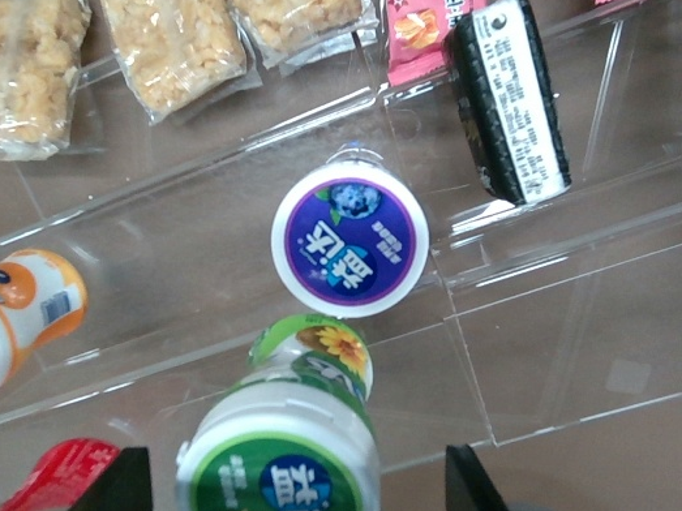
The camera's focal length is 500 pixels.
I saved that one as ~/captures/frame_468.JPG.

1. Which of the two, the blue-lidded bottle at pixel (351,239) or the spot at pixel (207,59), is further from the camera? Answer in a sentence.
Depth comparison of the blue-lidded bottle at pixel (351,239) and the spot at pixel (207,59): the farther is the spot at pixel (207,59).
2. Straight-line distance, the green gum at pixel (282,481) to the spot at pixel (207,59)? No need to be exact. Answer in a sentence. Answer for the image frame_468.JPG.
The Euclidean distance from the green gum at pixel (282,481) to the spot at pixel (207,59) measures 23 centimeters.
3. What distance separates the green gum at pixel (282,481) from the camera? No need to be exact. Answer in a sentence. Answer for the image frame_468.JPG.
The z-distance from the camera to the green gum at pixel (282,481) is 13 centimeters.
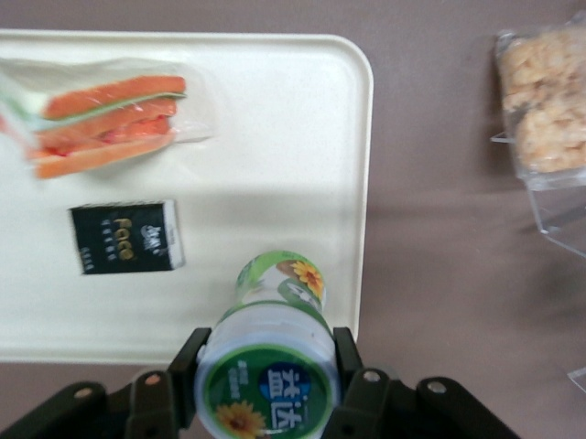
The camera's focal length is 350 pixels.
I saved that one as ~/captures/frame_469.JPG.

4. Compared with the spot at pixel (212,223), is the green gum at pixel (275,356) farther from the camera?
No.
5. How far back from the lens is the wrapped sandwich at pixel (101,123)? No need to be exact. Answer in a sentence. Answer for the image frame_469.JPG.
The wrapped sandwich at pixel (101,123) has a depth from the camera of 21 centimeters.
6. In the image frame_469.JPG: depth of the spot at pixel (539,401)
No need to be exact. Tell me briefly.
The spot at pixel (539,401) sits 33 centimeters from the camera.
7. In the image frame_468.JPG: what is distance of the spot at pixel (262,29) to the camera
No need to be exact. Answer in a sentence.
Along the camera's viewing axis, the spot at pixel (262,29) is 27 centimeters out.
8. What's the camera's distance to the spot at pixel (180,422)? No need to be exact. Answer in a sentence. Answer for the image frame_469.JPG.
The distance between the lens and the spot at pixel (180,422) is 11 centimeters.
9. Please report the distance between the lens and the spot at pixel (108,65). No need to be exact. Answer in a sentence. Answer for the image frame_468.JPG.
The scene depth at the spot at pixel (108,65) is 33 centimeters.
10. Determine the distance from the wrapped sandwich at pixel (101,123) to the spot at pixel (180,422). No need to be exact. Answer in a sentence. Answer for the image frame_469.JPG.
The straight-line distance between the wrapped sandwich at pixel (101,123) and the spot at pixel (180,422) is 18 centimeters.
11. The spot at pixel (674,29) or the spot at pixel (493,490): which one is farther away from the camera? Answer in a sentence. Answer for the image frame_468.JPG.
Ranking the spot at pixel (674,29) and the spot at pixel (493,490) by depth, the farther comes out as the spot at pixel (674,29).
